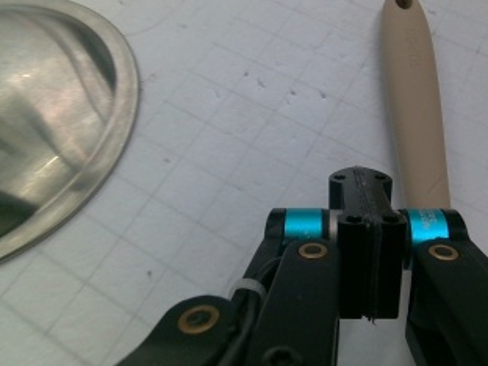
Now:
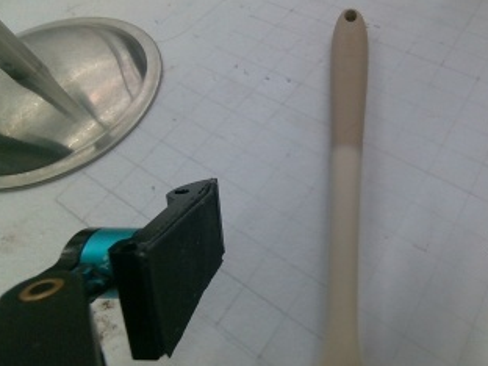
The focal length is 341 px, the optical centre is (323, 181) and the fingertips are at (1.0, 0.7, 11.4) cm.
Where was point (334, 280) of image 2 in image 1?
out of view
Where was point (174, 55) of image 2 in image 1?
[154, 56]
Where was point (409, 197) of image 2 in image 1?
out of view
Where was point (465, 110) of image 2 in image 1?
out of view
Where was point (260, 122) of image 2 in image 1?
[292, 163]
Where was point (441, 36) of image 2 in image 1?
out of view
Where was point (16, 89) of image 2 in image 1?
out of view
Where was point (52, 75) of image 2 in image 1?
out of view
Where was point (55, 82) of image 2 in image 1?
out of view
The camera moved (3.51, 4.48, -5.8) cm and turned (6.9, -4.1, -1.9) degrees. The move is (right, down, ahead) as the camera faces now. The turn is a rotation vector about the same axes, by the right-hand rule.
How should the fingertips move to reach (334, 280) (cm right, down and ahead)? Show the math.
Same point in image 1: out of view, so can't triangulate
Depth: about 15.7 cm
Right of the camera = (x - centre x) * depth / focal length = (334 - 323) * 15.7 / 341 = 0.5 cm
Down from the camera = (y - centre y) * depth / focal length = (280 - 181) * 15.7 / 341 = 4.6 cm
From the fingertips = (right, down, depth) - fingertips = (0.5, 4.6, 15.7) - (1.0, 0.7, 11.4) = (-0.5, 3.9, 4.3) cm
If I closed now, would that point be between the fingertips? no
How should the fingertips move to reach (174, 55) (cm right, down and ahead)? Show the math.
Same point in image 1: (154, 56)
Lens distortion: small
With the camera's turn undone = (154, 56) rotated by (-6.9, 4.1, 1.9) degrees = (192, 99)
Parallax in y = 99 - 55 = 44 px
Pixels from centre = 99 - 181 = -82 px
Depth = (focal length * move down - pixels from centre * move ahead) / parallax = (341 * 4.48 - (-82) * (-5.8)) / 44 = (1527.68 - 475.6) / 44 = 1052.08 / 44 = 23.9 cm
Right of the camera: about -10.6 cm
Down from the camera: about -8.9 cm
From the fingertips = (right, down, depth) - fingertips = (-10.6, -8.9, 23.9) - (1.0, 0.7, 11.4) = (-11.6, -9.6, 12.5) cm
If I closed now, would that point be between the fingertips? no
